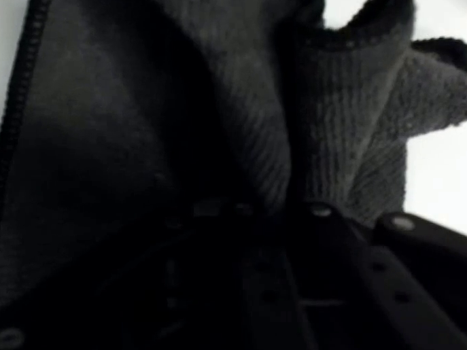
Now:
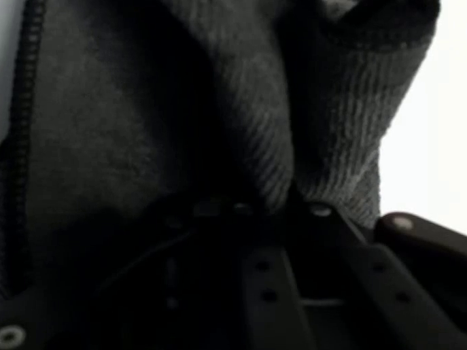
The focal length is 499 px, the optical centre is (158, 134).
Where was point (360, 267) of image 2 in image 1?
on the gripper
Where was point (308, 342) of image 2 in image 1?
on the gripper
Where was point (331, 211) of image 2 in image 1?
on the gripper
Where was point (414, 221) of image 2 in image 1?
on the gripper
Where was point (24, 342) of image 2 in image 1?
on the gripper
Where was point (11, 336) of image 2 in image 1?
on the gripper
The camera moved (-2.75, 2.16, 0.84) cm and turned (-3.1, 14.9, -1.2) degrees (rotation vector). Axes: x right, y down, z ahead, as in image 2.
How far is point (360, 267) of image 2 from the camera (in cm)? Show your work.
Same point in image 1: it moves with the camera, so can't triangulate
Estimated depth ~ 9.7 cm
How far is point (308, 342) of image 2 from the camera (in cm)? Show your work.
Same point in image 1: it moves with the camera, so can't triangulate
Estimated depth ~ 7.5 cm
